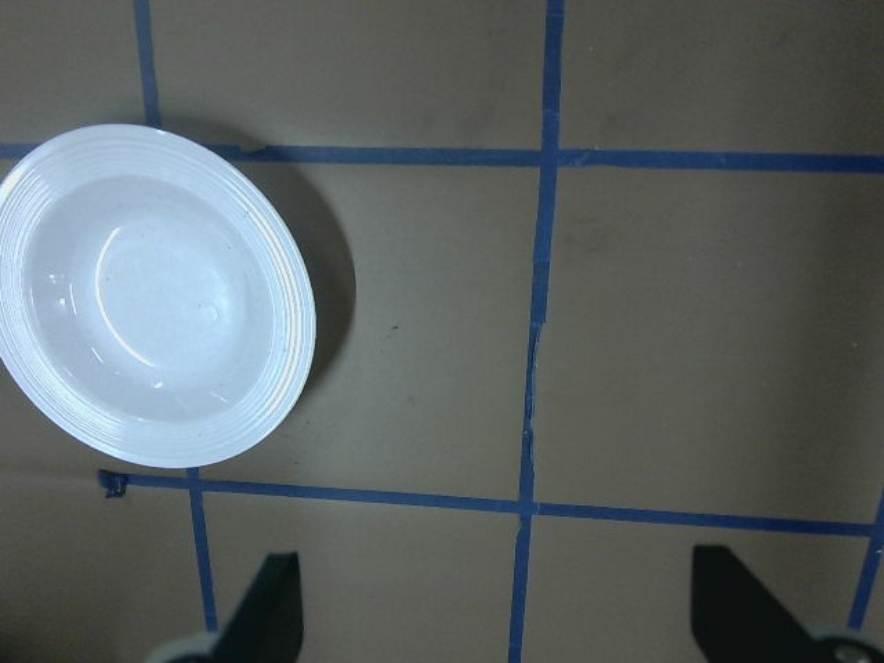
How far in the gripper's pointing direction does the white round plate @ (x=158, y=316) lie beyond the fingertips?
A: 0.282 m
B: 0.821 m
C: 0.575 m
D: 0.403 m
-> A
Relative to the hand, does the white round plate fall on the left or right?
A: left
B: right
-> A
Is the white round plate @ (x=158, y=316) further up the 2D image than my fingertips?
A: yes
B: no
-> A
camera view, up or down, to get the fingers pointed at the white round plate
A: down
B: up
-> B
